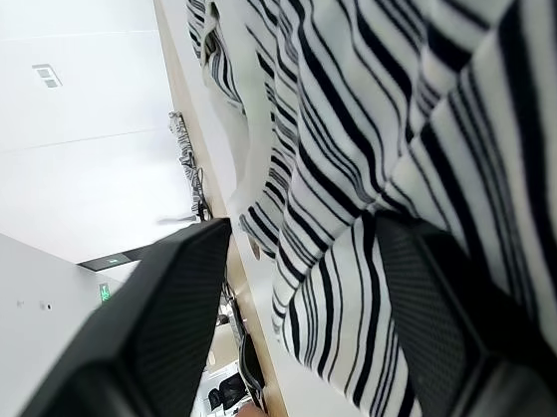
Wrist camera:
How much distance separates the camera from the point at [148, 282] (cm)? 6cm.
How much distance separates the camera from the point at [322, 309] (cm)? 13cm.
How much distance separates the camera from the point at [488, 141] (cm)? 6cm.
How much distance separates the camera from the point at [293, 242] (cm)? 13cm.
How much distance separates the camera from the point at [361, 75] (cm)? 9cm.
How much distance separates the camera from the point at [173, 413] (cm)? 7cm.
